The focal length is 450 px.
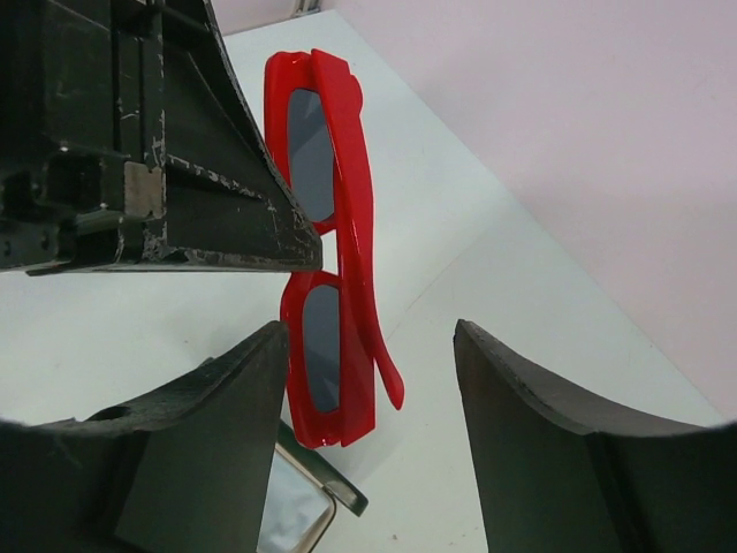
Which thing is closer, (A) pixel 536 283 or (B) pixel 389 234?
(B) pixel 389 234

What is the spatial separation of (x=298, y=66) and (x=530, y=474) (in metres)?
0.145

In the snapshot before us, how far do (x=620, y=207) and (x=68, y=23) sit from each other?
0.610m

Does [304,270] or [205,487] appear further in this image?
[304,270]

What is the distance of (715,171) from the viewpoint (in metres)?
0.477

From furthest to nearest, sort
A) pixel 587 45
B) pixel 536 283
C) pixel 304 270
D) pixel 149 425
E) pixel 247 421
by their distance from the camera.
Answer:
pixel 536 283 → pixel 587 45 → pixel 304 270 → pixel 247 421 → pixel 149 425

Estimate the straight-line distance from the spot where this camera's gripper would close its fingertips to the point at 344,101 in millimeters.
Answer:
86

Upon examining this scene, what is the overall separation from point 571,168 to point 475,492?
0.410 metres

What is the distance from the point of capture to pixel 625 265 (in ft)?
1.964

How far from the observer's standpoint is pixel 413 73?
2.163ft

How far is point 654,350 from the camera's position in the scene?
2.050ft

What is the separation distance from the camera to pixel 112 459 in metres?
0.050

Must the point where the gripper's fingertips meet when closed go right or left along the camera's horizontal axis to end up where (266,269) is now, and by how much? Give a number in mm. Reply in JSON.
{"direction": "left", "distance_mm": 32}

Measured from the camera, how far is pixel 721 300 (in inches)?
21.36

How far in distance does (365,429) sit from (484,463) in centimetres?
7.4

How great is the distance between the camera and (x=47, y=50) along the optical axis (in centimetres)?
7.1

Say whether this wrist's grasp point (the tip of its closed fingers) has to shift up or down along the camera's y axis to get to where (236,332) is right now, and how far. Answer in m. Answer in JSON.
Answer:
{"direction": "down", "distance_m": 0.033}

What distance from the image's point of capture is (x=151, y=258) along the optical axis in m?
0.095

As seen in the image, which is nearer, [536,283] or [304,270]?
[304,270]

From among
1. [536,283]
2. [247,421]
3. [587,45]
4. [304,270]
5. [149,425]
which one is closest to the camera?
[149,425]

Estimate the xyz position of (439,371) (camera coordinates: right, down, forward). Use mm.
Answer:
(71, 99, 487)

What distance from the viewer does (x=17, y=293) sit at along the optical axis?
1.224ft

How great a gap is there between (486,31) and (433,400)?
45.1 centimetres

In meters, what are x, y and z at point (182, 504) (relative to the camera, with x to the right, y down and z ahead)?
(-0.029, 0.034, 0.069)

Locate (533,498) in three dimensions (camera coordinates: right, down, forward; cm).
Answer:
(2.7, 3.7, 7.6)

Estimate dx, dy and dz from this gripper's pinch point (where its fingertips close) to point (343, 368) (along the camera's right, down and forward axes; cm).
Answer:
(-1.0, 1.6, 1.7)
